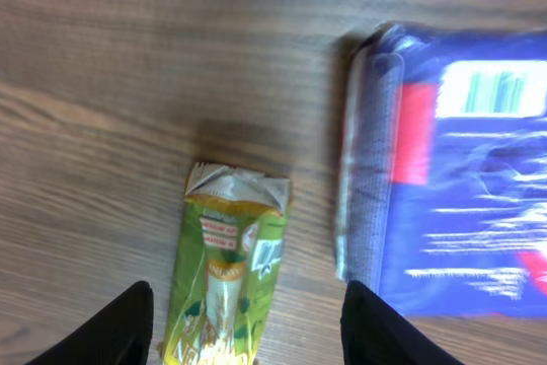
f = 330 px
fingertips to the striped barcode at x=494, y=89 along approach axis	47 millimetres
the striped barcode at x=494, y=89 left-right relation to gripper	right
